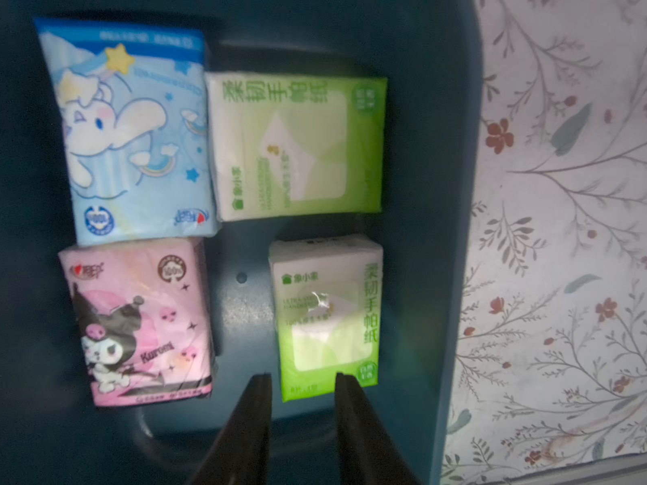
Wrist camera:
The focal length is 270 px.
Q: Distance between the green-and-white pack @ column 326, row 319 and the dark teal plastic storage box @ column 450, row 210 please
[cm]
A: 6.2
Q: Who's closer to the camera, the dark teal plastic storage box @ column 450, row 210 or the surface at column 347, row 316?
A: dark teal plastic storage box @ column 450, row 210
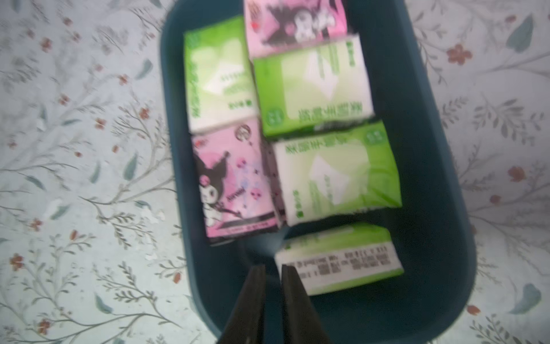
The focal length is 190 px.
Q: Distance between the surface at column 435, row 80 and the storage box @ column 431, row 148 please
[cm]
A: 10.3
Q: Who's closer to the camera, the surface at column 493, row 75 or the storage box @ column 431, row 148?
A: storage box @ column 431, row 148
